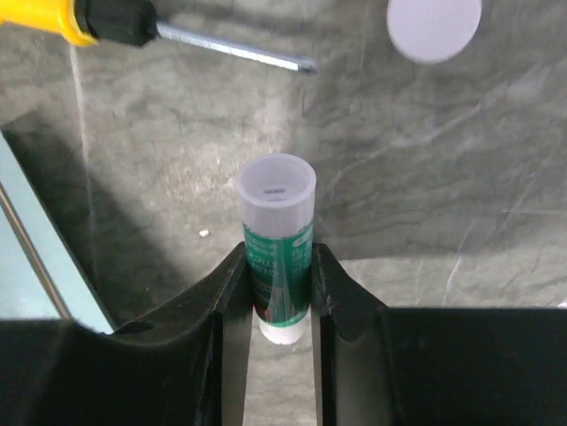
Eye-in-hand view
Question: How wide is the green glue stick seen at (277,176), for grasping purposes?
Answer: 0.7 inches.

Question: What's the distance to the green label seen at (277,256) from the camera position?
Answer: 4.4 inches.

